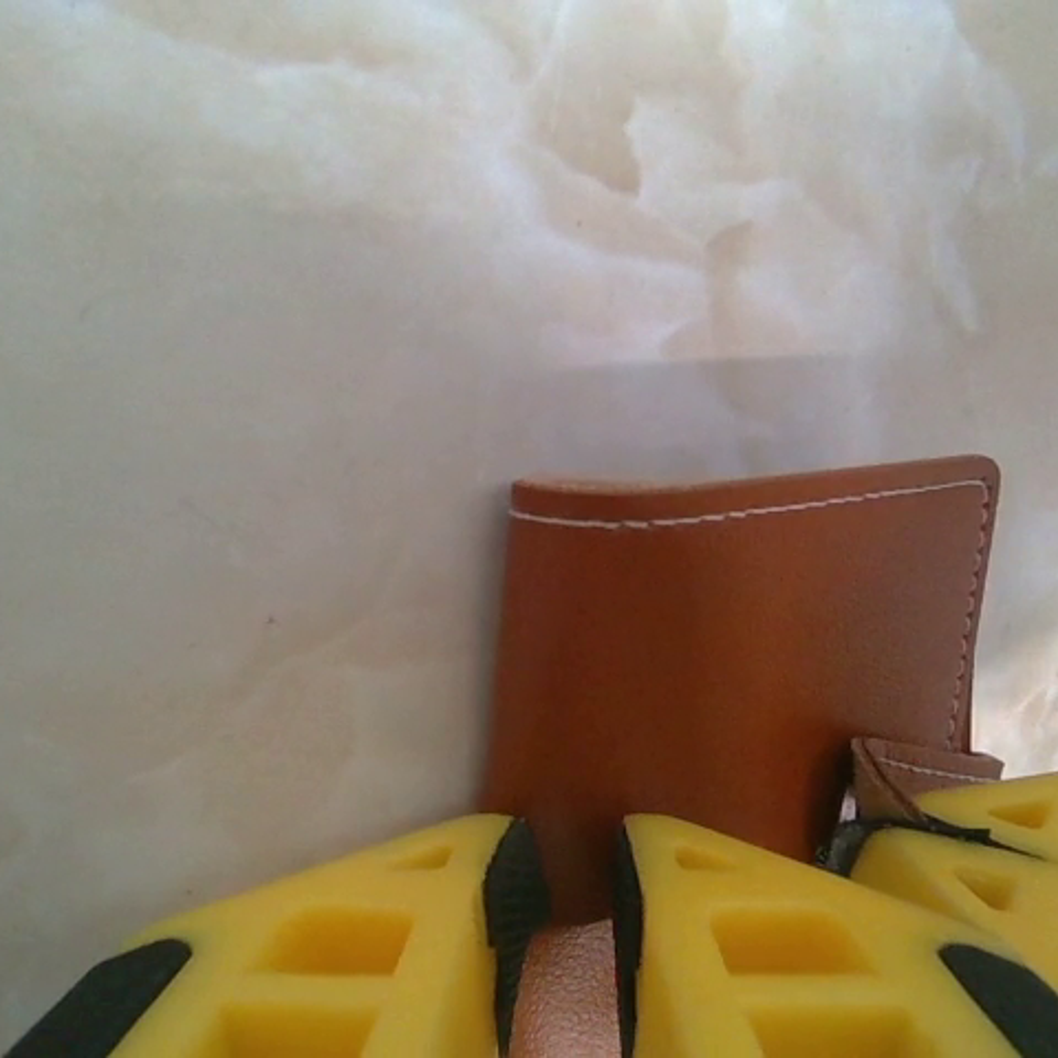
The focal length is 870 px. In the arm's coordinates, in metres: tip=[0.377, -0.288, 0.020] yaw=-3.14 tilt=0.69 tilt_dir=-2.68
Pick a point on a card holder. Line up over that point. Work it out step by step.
Card holder: at (746, 640)
Spot straight below the gripper: (561, 852)
Gap right in the picture: about 0.021 m
Gap up in the picture: about 0.021 m
Picture right, in the arm's axes = (cos(yaw), sin(yaw)) = (cos(-3.14), sin(-3.14)) = (-1.000, -0.002)
Picture up, in the arm's axes = (-sin(yaw), cos(yaw)) = (0.002, -1.000)
Move = gap right * picture right + gap up * picture up = 0.021 * (-1.000, -0.002) + 0.021 * (0.002, -1.000) = (-0.021, -0.021) m
Goal = tip + move = (0.377, -0.288) + (-0.021, -0.021) = (0.356, -0.309) m
Distance to move = sqrt((-0.021)^2 + (-0.021)^2) = 0.030 m
Lined up already (within 0.02 m)? 0.030 >= 0.02, so no
